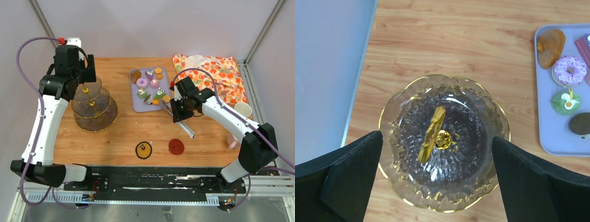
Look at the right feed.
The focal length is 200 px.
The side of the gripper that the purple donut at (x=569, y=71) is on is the right.
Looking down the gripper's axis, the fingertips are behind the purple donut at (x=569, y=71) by 28 centimeters.
